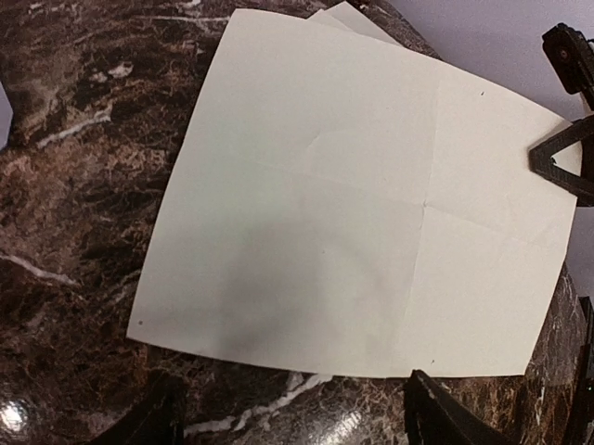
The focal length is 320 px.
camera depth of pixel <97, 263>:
5in
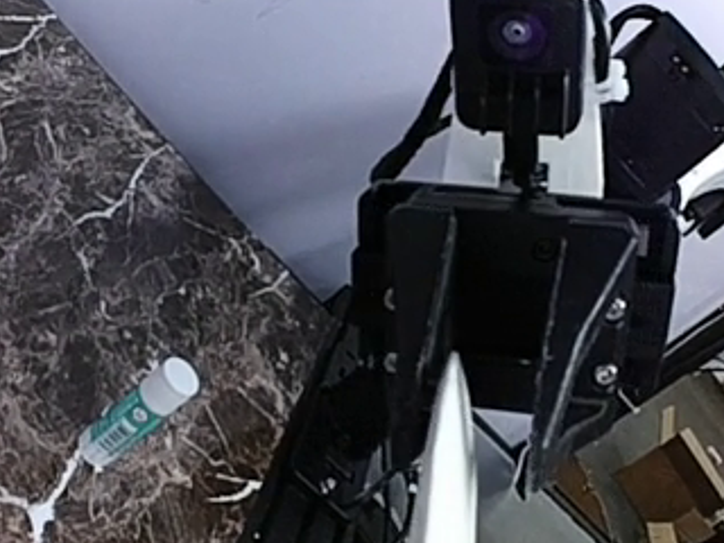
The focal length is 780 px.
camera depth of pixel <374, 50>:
29in
